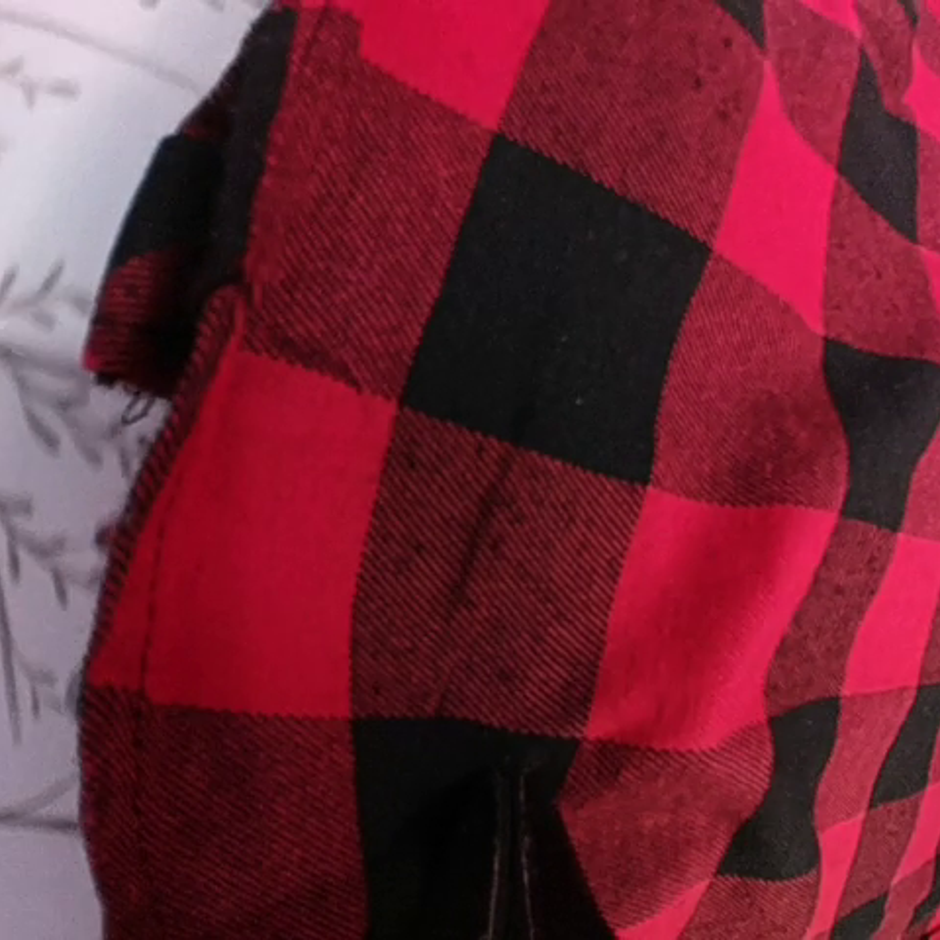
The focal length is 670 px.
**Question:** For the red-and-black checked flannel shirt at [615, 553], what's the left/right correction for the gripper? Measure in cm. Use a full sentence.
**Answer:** The lateral shift required before the jaws line up with the red-and-black checked flannel shirt at [615, 553] is 1.5 cm to the right.

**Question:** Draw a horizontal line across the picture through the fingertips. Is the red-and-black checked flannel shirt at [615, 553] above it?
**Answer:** Yes.

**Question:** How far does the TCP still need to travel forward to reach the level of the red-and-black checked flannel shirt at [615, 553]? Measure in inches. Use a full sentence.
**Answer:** Only counting the approach direction, the red-and-black checked flannel shirt at [615, 553] is forward of the fingertip plane by 0.7 in.

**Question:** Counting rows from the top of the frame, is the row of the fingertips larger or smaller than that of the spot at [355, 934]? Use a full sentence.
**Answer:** The row number is smaller for the fingertips.

